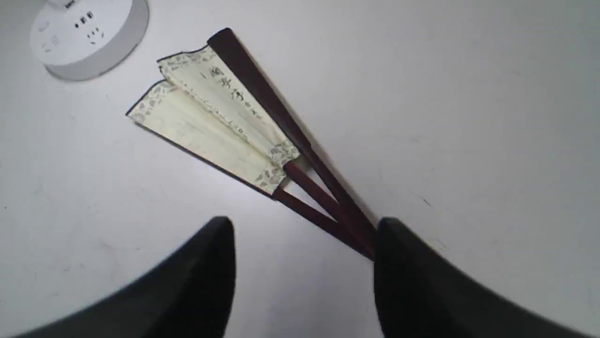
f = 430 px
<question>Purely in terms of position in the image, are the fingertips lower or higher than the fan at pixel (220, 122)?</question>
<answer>lower</answer>
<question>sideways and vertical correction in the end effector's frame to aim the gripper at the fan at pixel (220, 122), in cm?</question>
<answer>8.5 to the left and 5.5 down</answer>
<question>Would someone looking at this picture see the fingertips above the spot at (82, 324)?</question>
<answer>yes</answer>
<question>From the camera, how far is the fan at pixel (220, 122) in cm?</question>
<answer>43.4</answer>
